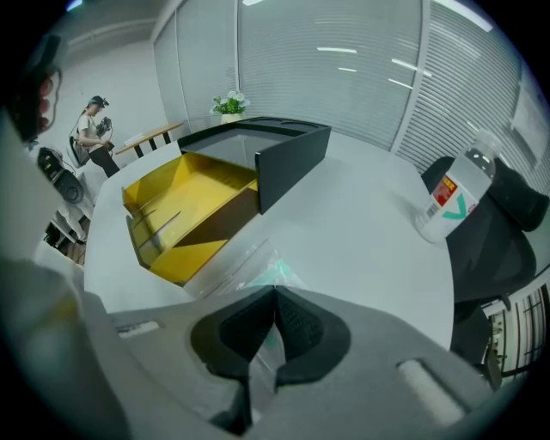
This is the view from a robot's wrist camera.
> Along the viewing direction, how far away is point (x=259, y=195)? Reply in plain English.
Around 0.150 m.
> At which pixel can you see a yellow drawer, and how far away, in m? It may not be in the frame, in which case answer 'None'.
(x=171, y=253), 0.084 m
